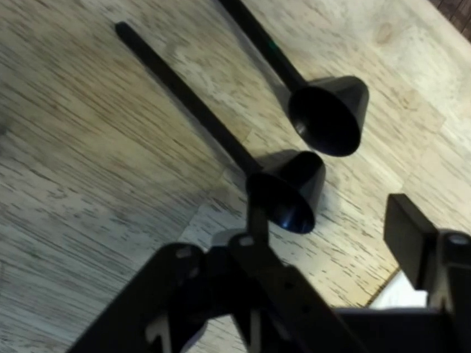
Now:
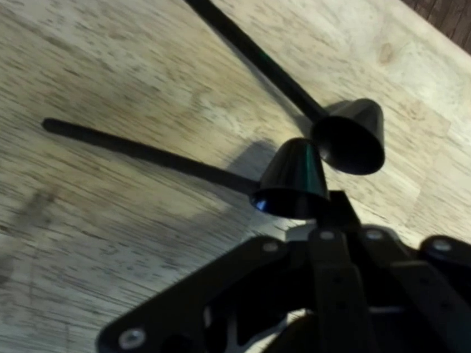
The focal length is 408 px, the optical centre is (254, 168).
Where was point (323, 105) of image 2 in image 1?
[308, 78]
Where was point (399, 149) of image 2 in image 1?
[385, 138]
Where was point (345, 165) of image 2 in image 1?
[321, 145]
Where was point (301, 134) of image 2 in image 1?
[278, 104]
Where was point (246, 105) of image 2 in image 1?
[223, 65]
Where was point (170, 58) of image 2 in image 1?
[148, 2]
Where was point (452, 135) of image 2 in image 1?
[445, 132]
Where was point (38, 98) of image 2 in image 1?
[1, 24]
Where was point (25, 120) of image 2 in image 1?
out of view
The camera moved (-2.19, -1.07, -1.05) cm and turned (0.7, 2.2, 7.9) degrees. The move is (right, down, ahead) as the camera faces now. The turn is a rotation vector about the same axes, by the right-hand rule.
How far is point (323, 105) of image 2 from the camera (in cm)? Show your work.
Match in image 1: (308, 78)
Lens distortion: small
Corrected for the turn = (308, 78) rotated by (-0.7, -2.2, -7.9) degrees = (280, 78)
Parallax in x = 280 - 323 = -43 px
Pixels from centre = 280 - 254 = 26 px
Depth = (focal length * move right - pixels from centre * move ahead) / parallax = (408 * (-2.19) - 26 * (-1.05)) / (-43) = (-893.52 - (-27.3)) / (-43) = -866.22 / (-43) = 20.1 cm
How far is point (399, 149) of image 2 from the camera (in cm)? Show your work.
Match in image 1: (385, 138)
Lens distortion: small
Corrected for the turn = (385, 138) rotated by (-0.7, -2.2, -7.9) degrees = (363, 127)
Parallax in x = 363 - 399 = -36 px
Pixels from centre = 363 - 254 = 109 px
Depth = (focal length * move right - pixels from centre * move ahead) / parallax = (408 * (-2.19) - 109 * (-1.05)) / (-36) = (-893.52 - (-114.45)) / (-36) = -779.07 / (-36) = 21.6 cm
